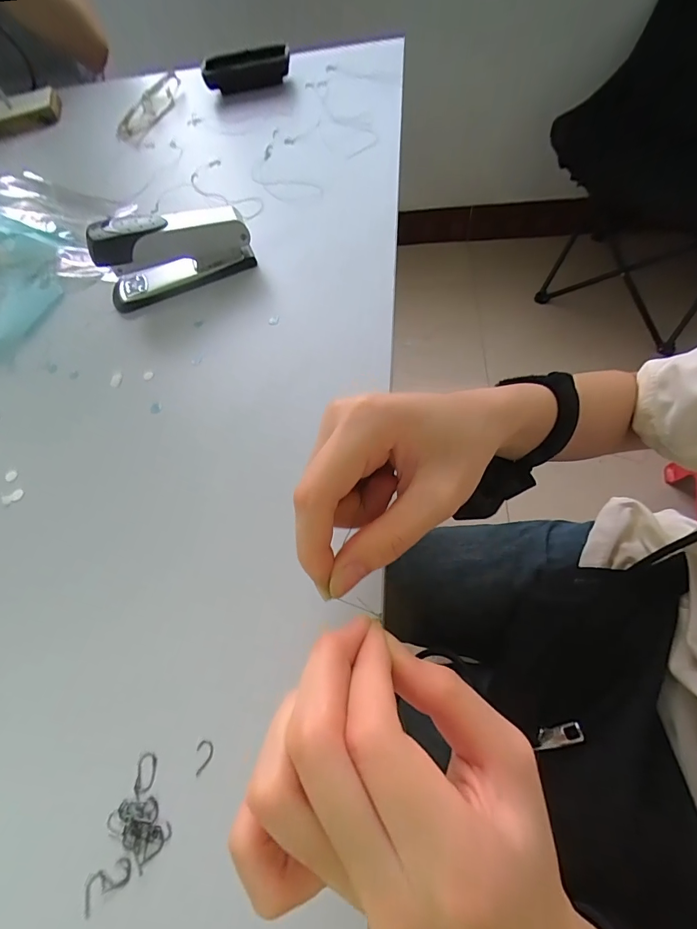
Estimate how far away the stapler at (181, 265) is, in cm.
33.1
